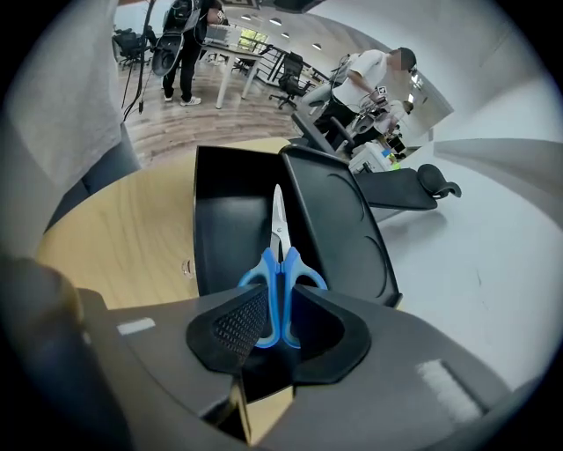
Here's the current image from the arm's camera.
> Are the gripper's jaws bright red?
No, they're black.
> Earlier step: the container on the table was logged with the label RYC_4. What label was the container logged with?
The container was logged with the label RYC_4.
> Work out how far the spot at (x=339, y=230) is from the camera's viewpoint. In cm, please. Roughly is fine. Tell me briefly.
Roughly 14 centimetres from the viewpoint.
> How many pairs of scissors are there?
Just one.
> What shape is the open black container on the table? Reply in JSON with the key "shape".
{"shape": "rectangular"}
